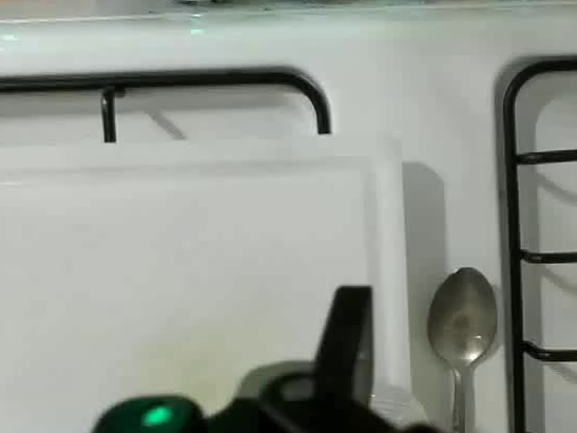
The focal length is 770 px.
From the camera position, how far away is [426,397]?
0.449m

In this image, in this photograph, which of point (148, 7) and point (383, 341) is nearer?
point (383, 341)

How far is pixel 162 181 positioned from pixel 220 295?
67 millimetres

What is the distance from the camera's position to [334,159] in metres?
0.413

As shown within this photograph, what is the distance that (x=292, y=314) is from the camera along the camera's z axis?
422 millimetres

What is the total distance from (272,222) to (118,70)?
4.91 inches

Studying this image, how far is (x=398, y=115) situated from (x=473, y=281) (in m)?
0.105

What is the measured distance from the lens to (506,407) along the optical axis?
0.455m

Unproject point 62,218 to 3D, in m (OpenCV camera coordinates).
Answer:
(-0.114, 0.001, 0.429)

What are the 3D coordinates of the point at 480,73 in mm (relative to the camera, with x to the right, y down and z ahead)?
(110, -83, 437)

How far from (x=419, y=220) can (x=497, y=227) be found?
0.153 ft

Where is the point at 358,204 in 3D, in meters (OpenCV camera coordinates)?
(0.038, -0.007, 0.414)

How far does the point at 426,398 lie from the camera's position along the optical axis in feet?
1.473

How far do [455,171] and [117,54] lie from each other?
0.653 feet

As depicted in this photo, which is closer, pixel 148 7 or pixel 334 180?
pixel 334 180

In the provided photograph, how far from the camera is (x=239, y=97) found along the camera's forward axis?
1.505 feet

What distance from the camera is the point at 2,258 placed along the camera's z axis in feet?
1.419

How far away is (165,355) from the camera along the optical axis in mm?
430

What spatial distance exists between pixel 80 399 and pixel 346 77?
226 mm

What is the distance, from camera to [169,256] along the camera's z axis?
426 millimetres
